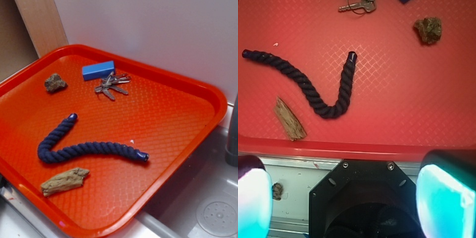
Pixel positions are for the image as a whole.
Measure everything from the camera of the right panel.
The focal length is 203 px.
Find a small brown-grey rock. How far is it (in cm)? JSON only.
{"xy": [429, 29], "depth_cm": 27.0}
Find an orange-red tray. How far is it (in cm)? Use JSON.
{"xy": [443, 118], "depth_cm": 28.1}
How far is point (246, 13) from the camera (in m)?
0.304
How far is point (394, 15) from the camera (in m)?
0.296
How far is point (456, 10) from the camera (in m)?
0.295
